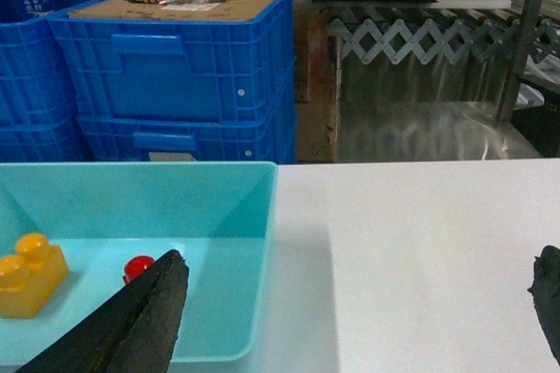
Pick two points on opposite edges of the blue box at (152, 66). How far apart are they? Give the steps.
True size ≈ 40.9 cm
Endpoints: (71, 75), (292, 52)
Apparent size = sqrt((292 - 71)^2 + (75 - 52)^2) = 222 px
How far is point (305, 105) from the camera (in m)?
1.117
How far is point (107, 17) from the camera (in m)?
0.659
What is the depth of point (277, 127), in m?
0.787
